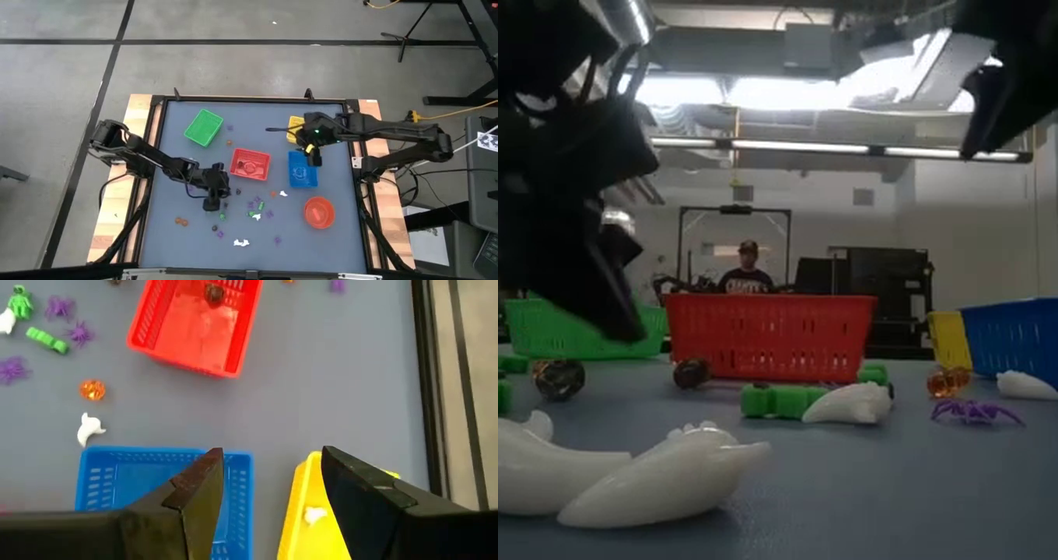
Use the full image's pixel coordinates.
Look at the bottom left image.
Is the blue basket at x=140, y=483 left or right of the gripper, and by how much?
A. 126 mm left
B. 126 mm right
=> A
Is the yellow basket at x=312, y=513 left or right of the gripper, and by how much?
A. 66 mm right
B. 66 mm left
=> A
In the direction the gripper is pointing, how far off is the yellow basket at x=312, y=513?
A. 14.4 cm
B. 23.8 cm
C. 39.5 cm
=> A
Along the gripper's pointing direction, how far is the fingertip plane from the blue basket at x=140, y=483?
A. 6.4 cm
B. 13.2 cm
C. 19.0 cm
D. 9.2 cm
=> B
